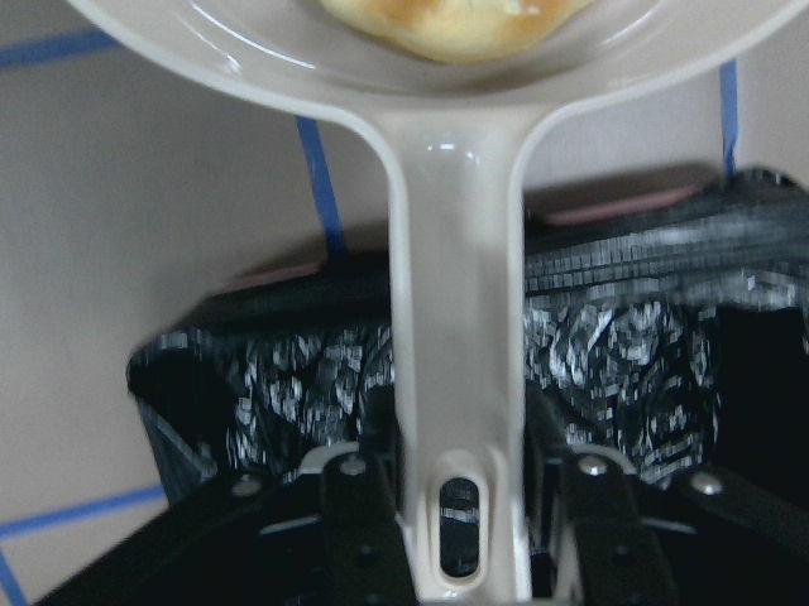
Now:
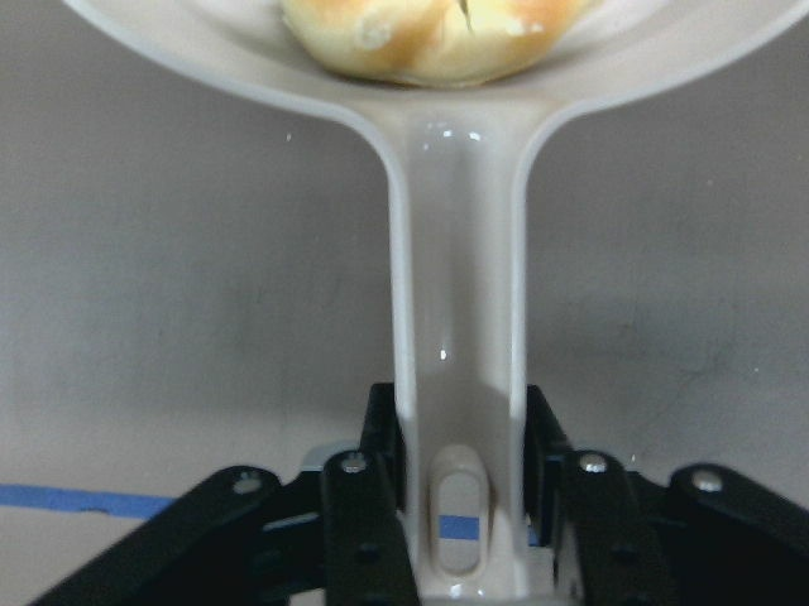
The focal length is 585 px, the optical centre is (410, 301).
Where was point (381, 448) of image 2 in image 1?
on the gripper
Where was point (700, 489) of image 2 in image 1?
on the gripper
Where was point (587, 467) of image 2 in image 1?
on the gripper
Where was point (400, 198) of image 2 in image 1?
moved
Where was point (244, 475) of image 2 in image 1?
on the gripper
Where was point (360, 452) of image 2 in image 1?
on the gripper
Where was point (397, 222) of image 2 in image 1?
moved
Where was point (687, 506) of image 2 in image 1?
on the gripper
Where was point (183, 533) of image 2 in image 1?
on the gripper
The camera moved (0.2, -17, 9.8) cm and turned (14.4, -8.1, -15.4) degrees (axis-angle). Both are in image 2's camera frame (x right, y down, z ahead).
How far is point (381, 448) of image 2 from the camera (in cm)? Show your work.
Match in image 1: it moves with the camera, so can't triangulate
Estimated depth ≈ 12.1 cm
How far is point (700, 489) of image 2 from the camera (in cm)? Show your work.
Match in image 1: it moves with the camera, so can't triangulate
Estimated depth ≈ 10.0 cm
